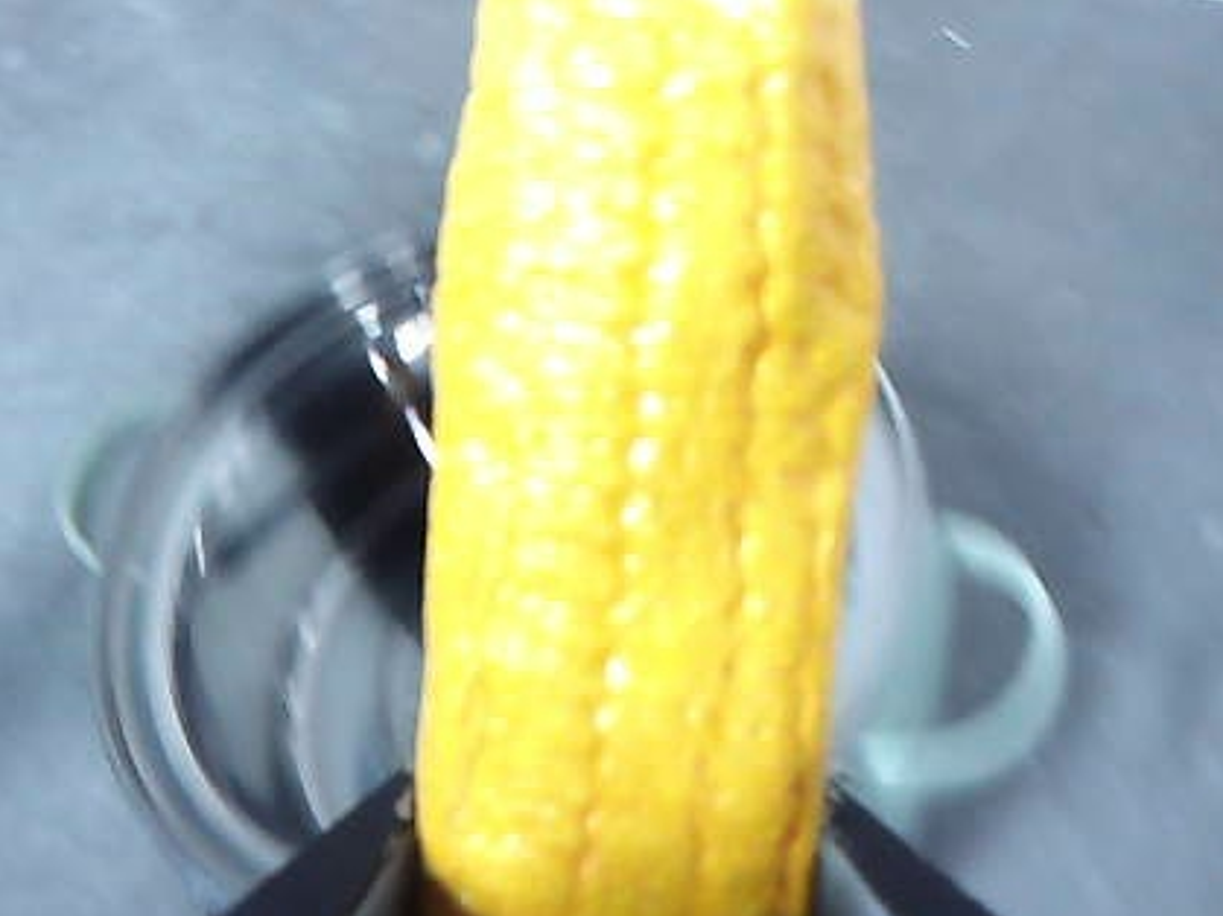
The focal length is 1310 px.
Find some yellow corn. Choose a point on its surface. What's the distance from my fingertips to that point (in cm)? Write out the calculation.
Where the fingertips would meet: pixel (623, 803), depth ≈ 13.4 cm
Yellow corn: pixel (646, 494), depth ≈ 9.7 cm
Ahead = object depth - fingertip depth = 9.7 - 13.4 = -3.7 cm
Right of the fingertips ≈ 0.2 cm
Down from the fingertips ≈ -3.0 cm
Straight-line distance = √(ahead² + right² + down²) = √((-3.7)² + 0.2² + (-3.0)²) = 4.8 cm
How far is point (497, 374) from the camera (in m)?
0.099
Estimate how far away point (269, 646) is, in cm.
44.0
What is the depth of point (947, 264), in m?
0.561
